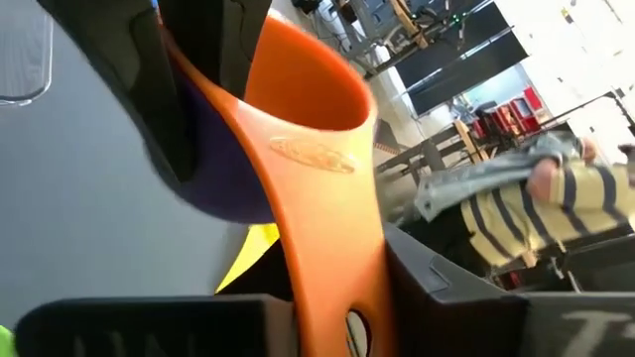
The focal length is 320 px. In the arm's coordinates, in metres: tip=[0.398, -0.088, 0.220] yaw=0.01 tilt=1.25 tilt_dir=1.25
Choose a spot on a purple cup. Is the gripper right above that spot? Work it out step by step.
Purple cup: at (214, 163)
Spot straight below the gripper: (114, 354)
Error right in the image ≈ -0.047 m (as if seen from straight overhead; perspective puts the point's pixel right of the landing spot)
Error up in the image ≈ 0.008 m
Image right, in the arm's axes = (cos(yaw), sin(yaw)) = (cos(0.01), sin(0.01)) = (1.000, 0.010)
Image up, in the arm's axes = (-sin(yaw), cos(yaw)) = (-0.010, 1.000)
Move = error right × image right + error up × image up = -0.047 × (1.000, 0.010) + 0.008 × (-0.010, 1.000) = (-0.047, 0.008) m
New position = tip + move = (0.398, -0.088) + (-0.047, 0.008) = (0.351, -0.080) m
Distance to move = √((-0.047)² + 0.008²) = 0.048 m
Lined up (within 0.02 m)? 0.048 ≥ 0.02, so no
